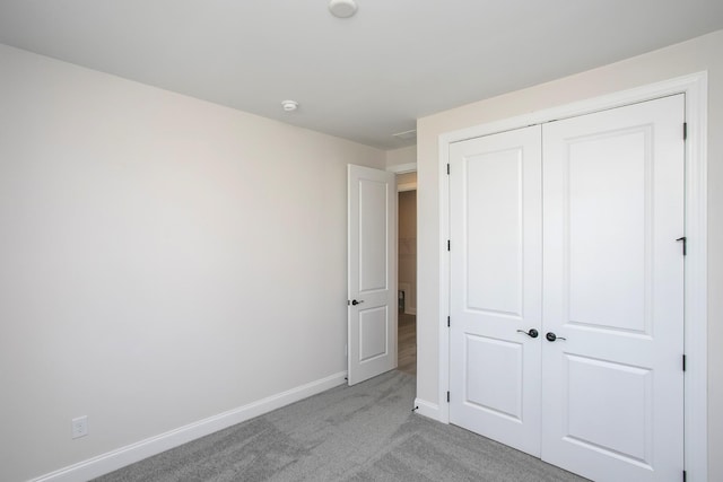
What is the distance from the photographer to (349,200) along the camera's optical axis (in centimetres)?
362

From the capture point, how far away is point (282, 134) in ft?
10.6

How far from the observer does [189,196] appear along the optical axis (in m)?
2.65

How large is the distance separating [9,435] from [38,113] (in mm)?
1849

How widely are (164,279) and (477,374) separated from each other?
8.19 ft

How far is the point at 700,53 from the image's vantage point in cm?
188

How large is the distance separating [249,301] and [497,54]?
8.51 ft

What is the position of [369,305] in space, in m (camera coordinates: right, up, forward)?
(0.09, -0.72, 3.87)

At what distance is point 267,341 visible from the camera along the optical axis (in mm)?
3123

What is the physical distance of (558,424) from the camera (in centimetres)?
233

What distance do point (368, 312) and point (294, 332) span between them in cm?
91

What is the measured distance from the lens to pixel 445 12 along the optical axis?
1671 millimetres

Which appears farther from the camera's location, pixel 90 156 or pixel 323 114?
pixel 323 114

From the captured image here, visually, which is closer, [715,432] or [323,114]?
[715,432]

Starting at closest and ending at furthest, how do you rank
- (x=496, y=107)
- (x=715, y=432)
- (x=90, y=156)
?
(x=715, y=432)
(x=90, y=156)
(x=496, y=107)

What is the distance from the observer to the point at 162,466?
231cm

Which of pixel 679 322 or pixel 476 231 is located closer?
pixel 679 322

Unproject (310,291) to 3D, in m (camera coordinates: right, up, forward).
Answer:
(-0.52, -0.51, 3.47)

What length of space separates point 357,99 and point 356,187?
3.72 ft

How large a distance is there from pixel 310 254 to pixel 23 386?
2.18 meters

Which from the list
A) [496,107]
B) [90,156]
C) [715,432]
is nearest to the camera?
[715,432]

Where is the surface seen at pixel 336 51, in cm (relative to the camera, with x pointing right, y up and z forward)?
(-15, 110, 200)

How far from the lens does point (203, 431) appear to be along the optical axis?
106 inches
